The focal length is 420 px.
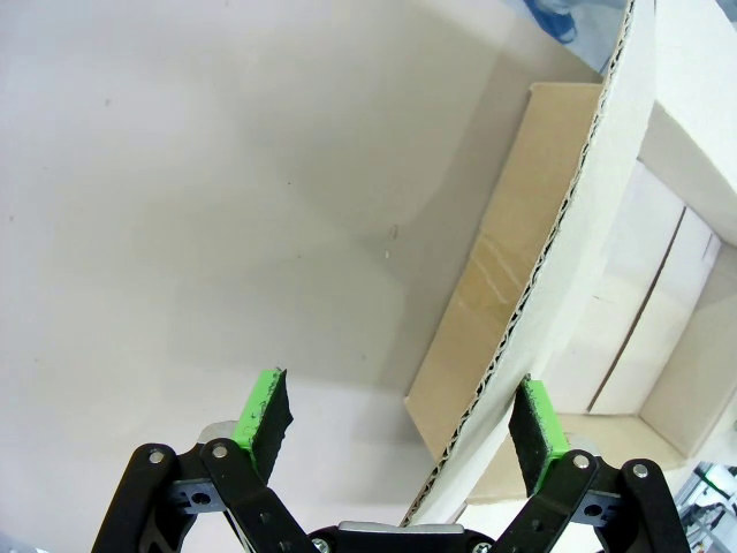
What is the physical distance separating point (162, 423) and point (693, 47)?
1.405 feet

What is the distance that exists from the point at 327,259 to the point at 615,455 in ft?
1.063

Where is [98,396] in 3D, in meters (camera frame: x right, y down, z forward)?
(-0.196, 0.082, 0.250)

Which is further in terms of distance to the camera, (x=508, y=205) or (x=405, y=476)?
(x=405, y=476)

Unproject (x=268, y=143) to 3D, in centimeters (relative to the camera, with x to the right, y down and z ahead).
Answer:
(-5.8, -8.0, 22.5)

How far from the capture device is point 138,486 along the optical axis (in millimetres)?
79

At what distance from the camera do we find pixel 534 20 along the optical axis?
0.762 feet

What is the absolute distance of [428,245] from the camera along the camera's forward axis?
0.903 feet

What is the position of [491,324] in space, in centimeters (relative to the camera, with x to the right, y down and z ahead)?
(7.3, 2.5, 24.6)

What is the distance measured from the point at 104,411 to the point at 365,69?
29.4cm

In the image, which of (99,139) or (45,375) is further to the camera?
(45,375)

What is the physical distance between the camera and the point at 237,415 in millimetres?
286

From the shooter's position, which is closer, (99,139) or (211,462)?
(211,462)

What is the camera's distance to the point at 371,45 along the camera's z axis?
0.217 metres

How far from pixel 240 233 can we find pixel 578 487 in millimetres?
216

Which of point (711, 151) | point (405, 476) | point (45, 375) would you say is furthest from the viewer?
point (405, 476)

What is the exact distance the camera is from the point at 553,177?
21.8cm

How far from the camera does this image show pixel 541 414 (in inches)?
4.50

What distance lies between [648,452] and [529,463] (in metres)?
0.371

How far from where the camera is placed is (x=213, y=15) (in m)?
0.188

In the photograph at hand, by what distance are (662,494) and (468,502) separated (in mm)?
171

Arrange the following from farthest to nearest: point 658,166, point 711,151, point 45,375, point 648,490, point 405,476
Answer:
point 405,476 → point 658,166 → point 45,375 → point 711,151 → point 648,490

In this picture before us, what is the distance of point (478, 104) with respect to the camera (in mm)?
247
